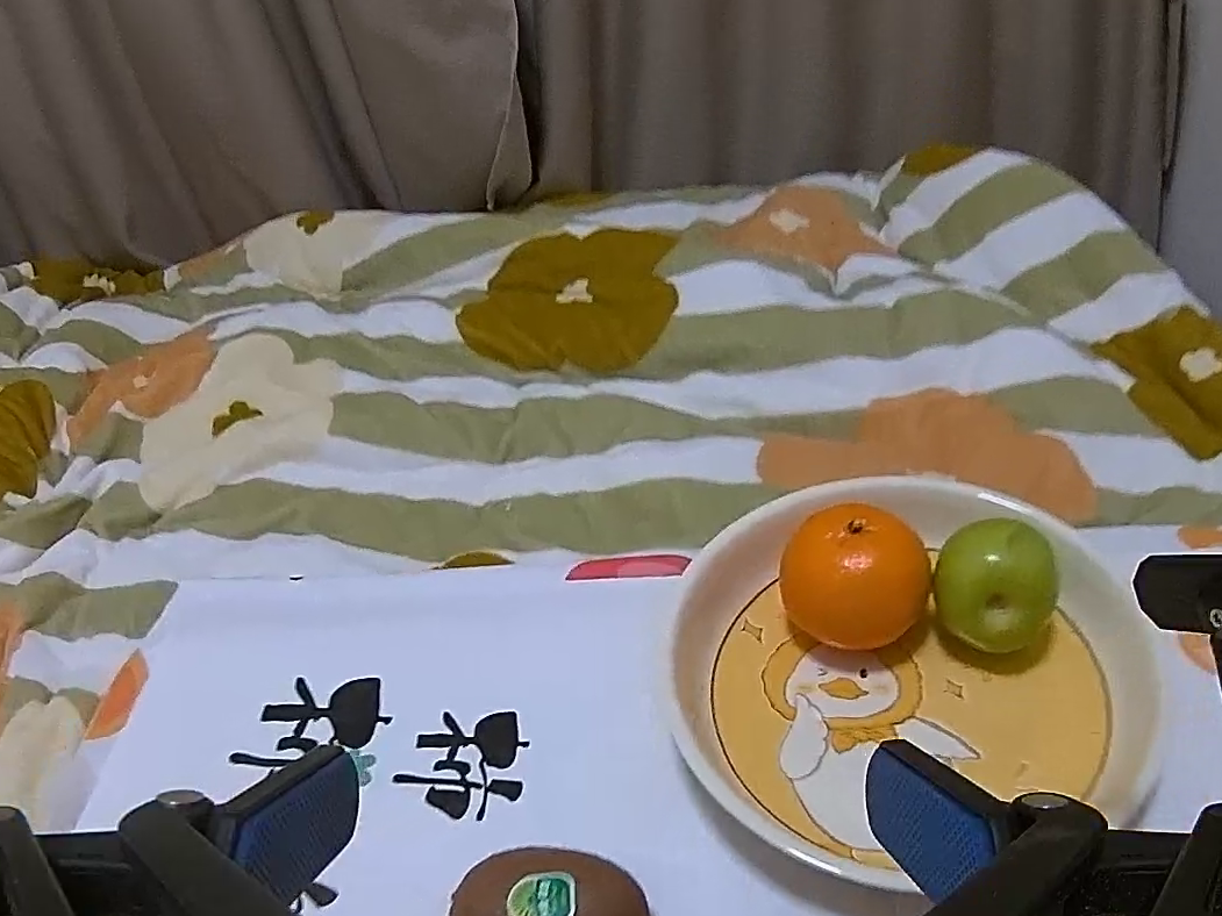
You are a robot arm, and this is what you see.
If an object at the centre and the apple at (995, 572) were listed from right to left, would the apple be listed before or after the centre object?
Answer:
before
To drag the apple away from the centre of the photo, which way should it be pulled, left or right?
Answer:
right
